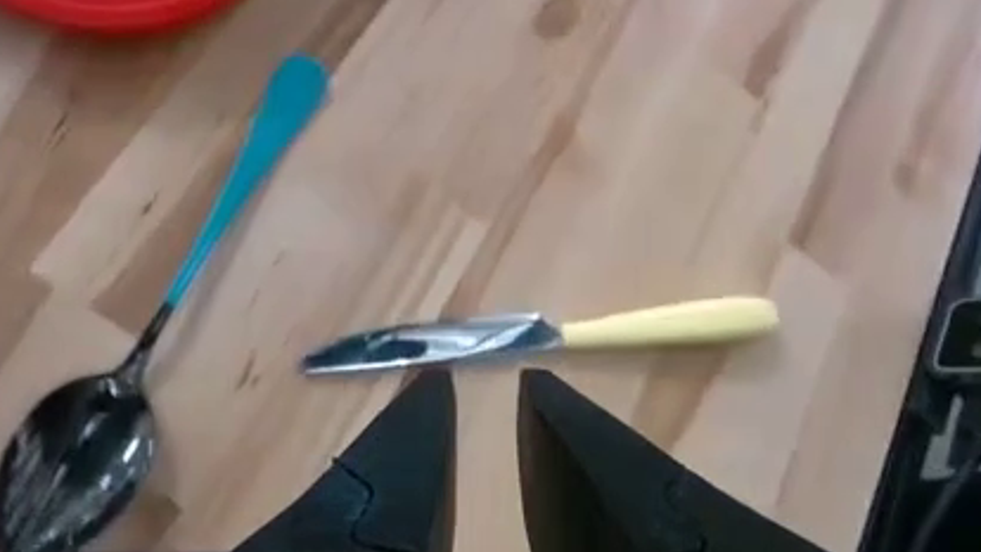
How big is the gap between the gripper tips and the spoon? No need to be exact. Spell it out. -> Seventeen centimetres
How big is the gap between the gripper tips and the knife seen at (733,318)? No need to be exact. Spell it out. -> Twenty-six centimetres
